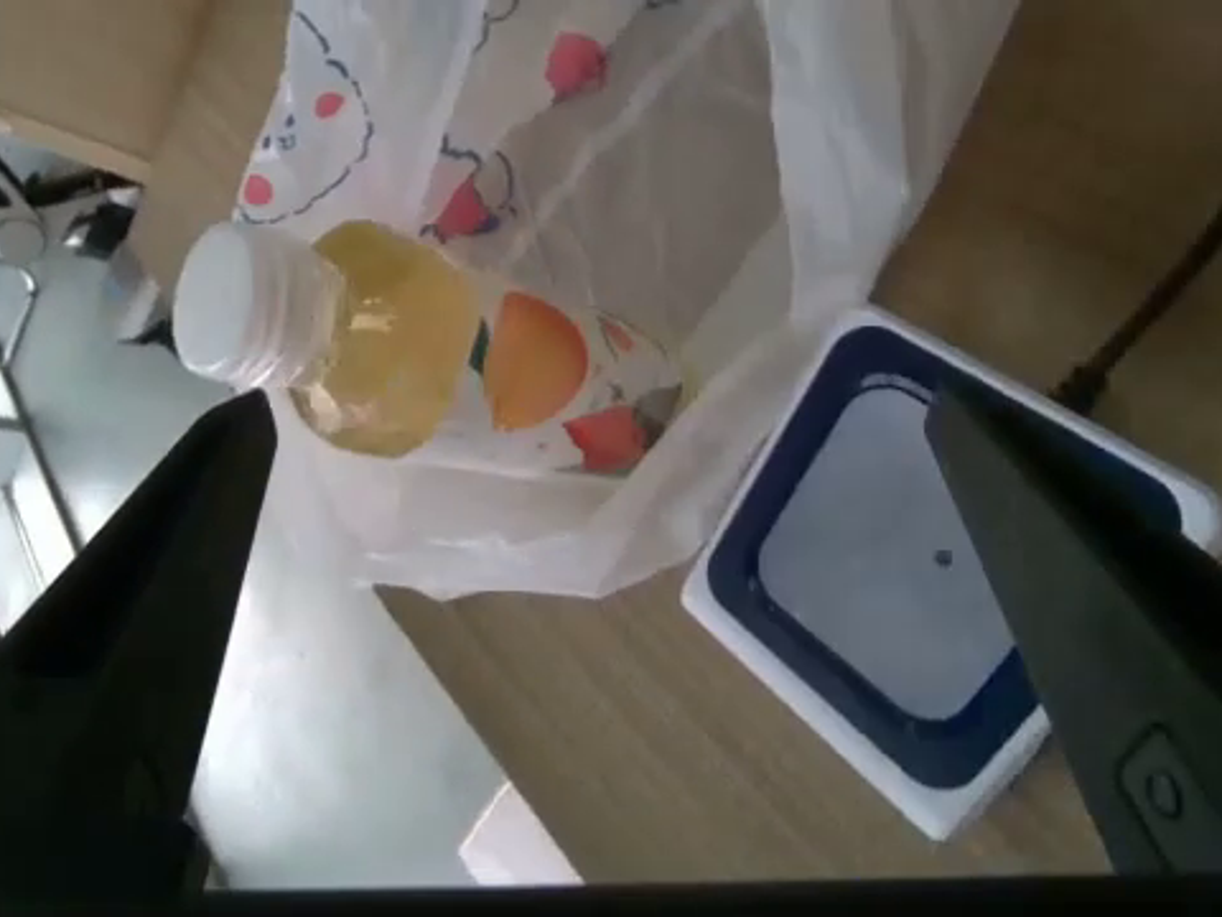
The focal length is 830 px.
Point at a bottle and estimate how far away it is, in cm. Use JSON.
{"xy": [436, 368], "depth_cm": 21.5}
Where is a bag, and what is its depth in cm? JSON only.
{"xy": [655, 154], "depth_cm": 31.4}
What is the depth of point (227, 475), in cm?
10.3
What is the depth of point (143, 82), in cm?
58.6
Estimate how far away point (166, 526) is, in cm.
8.9
